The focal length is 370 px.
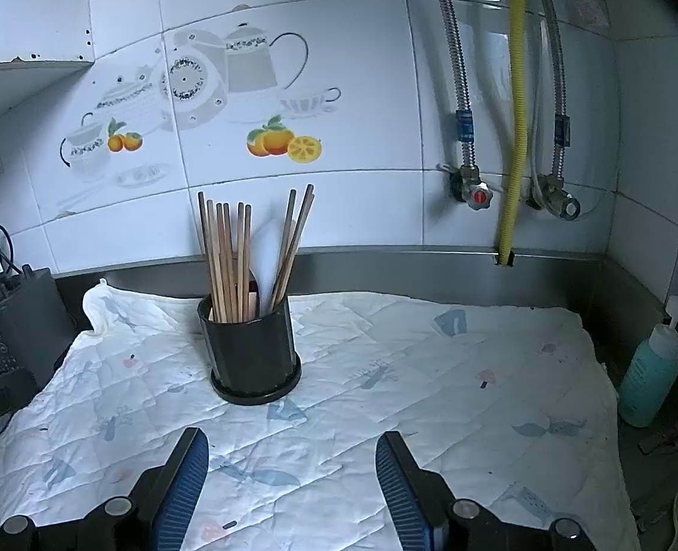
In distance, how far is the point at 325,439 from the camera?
34.4 cm

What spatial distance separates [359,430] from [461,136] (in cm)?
36.9

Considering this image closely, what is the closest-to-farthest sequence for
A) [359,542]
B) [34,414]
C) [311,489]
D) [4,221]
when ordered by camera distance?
[359,542] → [311,489] → [34,414] → [4,221]

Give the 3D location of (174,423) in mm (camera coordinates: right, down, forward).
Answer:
(-187, 166, 361)

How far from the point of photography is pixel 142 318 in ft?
1.772

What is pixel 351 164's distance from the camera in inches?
18.82

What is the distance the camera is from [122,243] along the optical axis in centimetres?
53.5

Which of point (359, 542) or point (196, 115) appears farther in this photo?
point (196, 115)

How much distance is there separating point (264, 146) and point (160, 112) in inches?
6.54

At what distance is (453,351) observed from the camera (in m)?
0.460

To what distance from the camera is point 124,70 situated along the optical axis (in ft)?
1.356

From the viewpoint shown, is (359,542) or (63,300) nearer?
(359,542)

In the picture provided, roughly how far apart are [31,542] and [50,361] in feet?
1.872

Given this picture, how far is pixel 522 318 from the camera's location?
0.482 m

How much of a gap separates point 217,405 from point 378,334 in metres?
0.237

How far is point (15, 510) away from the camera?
21.2 cm

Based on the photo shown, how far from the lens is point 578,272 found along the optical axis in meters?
0.488

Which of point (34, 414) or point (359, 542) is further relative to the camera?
point (34, 414)

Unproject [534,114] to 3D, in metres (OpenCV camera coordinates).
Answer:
(0.272, -0.230, 0.417)

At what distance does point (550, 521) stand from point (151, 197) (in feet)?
2.116

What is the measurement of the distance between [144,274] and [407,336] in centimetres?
41.6

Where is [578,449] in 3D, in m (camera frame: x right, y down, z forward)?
(0.263, 0.166, 0.293)

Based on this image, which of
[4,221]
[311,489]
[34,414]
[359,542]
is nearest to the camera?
[359,542]
